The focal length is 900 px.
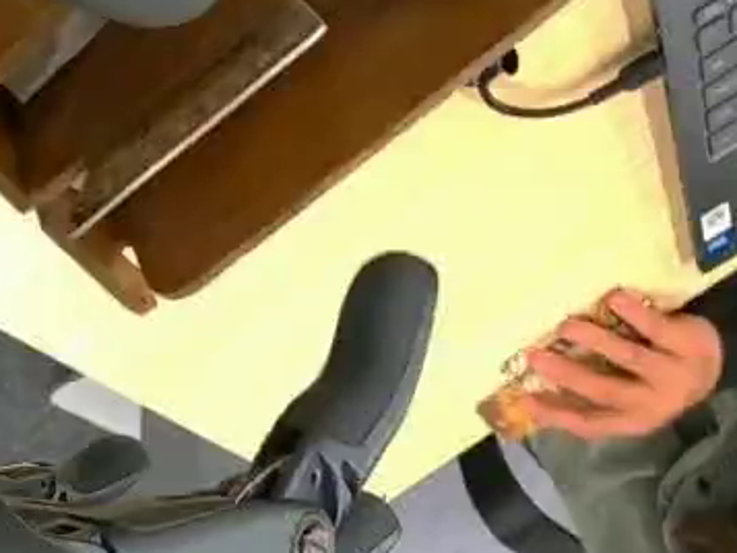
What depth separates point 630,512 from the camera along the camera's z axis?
2.590 ft

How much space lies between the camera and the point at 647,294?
1.873 ft

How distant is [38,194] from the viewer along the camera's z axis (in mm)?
179

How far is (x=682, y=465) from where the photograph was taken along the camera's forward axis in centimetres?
77.2

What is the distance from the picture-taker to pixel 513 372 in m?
0.57

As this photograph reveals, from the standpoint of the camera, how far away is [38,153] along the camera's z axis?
0.18 m

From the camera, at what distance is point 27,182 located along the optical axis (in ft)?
0.59

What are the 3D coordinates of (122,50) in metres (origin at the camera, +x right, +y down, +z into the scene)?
(-0.052, -0.048, 0.186)

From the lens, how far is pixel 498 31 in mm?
180

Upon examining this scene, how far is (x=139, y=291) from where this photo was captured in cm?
19.4

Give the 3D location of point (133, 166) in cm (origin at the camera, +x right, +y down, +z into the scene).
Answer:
(-4.4, -2.1, 16.3)

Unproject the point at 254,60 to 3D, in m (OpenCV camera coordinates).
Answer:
(-0.021, -0.039, 0.160)
